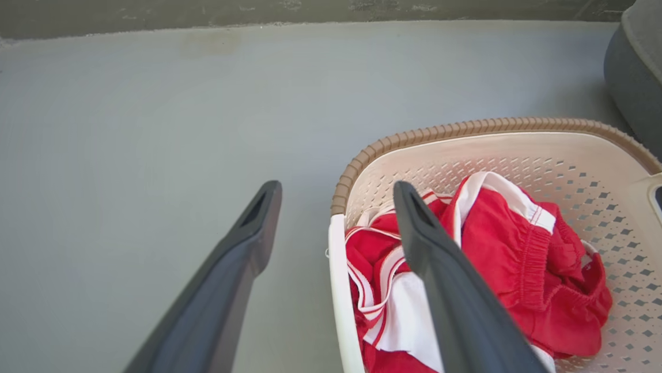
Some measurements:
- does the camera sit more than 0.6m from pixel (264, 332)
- Nope
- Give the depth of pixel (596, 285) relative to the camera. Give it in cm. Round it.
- ~23cm
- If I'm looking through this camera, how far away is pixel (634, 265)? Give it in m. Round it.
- ~0.23m
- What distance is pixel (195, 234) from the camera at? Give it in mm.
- ~302mm
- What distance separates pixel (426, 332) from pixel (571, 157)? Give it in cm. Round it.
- ~21cm
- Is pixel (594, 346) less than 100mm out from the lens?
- Nope
